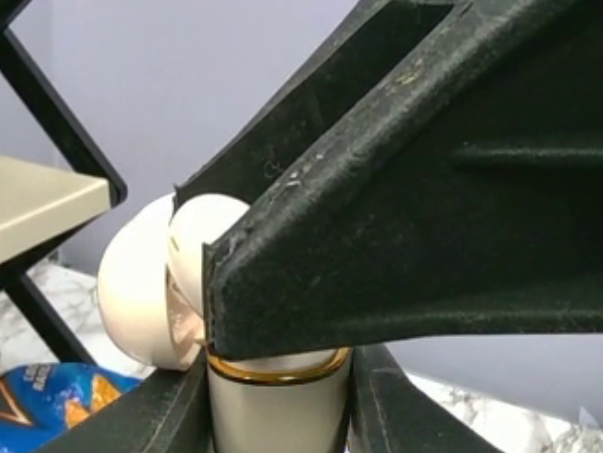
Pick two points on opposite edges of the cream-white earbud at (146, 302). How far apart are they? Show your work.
Real size ≈ 2.2 cm
Edge pixels: (128, 222), (161, 366)
Apparent size = sqrt((161 - 128)^2 + (366 - 222)^2) = 148 px
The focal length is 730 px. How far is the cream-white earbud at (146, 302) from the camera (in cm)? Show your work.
Depth = focal length * real size / apparent size = 730 * 2.2 / 148 = 10.9 cm
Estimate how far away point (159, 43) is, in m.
0.783
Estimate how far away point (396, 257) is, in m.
0.090
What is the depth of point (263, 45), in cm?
74.1
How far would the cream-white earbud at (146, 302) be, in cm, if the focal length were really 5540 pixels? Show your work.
Depth = focal length * real size / apparent size = 5540 * 2.2 / 148 = 82.4 cm
